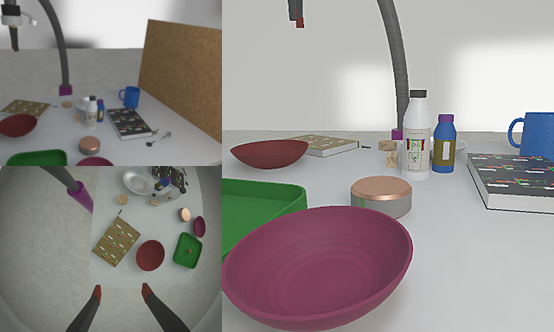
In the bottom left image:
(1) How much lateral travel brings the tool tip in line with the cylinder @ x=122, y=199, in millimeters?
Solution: 28 mm right.
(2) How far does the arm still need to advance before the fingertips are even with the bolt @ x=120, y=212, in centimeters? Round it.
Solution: Approx. 31 cm.
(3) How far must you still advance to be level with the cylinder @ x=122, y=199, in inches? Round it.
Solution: Approx. 12 in.
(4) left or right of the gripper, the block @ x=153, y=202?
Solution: Right.
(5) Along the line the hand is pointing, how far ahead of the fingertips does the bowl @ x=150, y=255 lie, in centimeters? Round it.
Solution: Approx. 32 cm.
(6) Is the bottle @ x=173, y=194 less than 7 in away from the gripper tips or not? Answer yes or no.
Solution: No.
